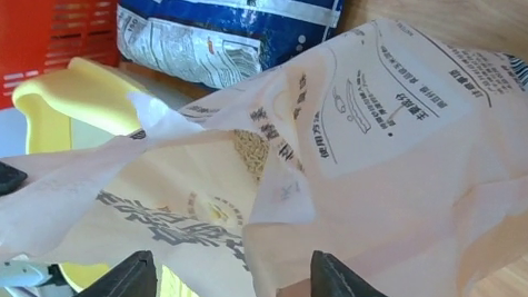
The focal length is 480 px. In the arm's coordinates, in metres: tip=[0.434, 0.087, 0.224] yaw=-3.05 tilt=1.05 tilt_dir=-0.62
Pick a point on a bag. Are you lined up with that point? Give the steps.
Bag: at (229, 1)
Where the gripper would land if lowered vertically: (218, 260)
Gap right in the picture ≈ -0.205 m (measured parallel to the ground, though from here the point appears right of the landing spot)
Gap up in the picture ≈ 0.109 m
Picture right, in the arm's axes = (cos(yaw), sin(yaw)) = (cos(-3.05), sin(-3.05)) = (-0.996, -0.091)
Picture up, in the arm's axes = (-sin(yaw), cos(yaw)) = (0.091, -0.996)
Move = gap right * picture right + gap up * picture up = -0.205 * (-0.996, -0.091) + 0.109 * (0.091, -0.996) = (0.214, -0.090) m
New position = tip + move = (0.434, 0.087) + (0.214, -0.090) = (0.648, -0.003) m
Length of the move = sqrt(0.214^2 + (-0.090)^2) = 0.232 m
Lined up (within 0.02 m)? 0.232 >= 0.02, so no
